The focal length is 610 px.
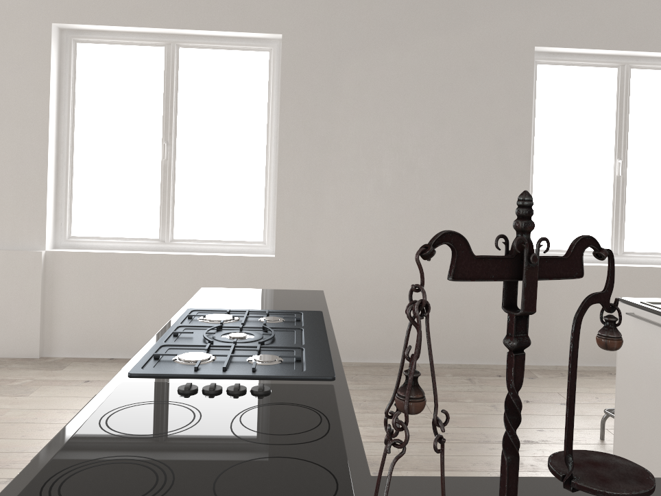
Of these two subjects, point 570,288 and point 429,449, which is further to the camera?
point 570,288

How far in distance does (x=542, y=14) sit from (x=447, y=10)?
30.9 inches

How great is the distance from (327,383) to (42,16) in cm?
433

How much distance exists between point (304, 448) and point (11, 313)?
4316 millimetres

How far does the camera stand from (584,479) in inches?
34.9

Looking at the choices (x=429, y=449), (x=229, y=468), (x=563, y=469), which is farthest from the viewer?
(x=429, y=449)

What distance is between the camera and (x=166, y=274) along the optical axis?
4822 mm

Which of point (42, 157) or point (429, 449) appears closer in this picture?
point (429, 449)

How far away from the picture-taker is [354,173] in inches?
190

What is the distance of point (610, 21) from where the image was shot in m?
4.82

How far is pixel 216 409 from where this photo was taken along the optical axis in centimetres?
131

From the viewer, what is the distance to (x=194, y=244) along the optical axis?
16.3 feet

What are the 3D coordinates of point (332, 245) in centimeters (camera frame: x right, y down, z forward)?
(1, -2, 487)

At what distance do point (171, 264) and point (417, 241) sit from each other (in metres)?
1.97

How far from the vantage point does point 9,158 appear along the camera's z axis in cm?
467

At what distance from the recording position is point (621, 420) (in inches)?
118

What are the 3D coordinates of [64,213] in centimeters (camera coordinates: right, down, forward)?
(-214, -28, 488)

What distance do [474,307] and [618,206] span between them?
154cm

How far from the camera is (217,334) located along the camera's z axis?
6.49ft

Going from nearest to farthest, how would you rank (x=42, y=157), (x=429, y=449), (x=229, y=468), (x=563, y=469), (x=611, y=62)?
(x=563, y=469) < (x=229, y=468) < (x=429, y=449) < (x=42, y=157) < (x=611, y=62)

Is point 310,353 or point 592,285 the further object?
point 592,285

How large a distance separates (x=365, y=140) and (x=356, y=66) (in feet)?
1.95

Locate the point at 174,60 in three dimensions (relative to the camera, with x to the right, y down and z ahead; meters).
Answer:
(-1.27, -1.52, 4.82)
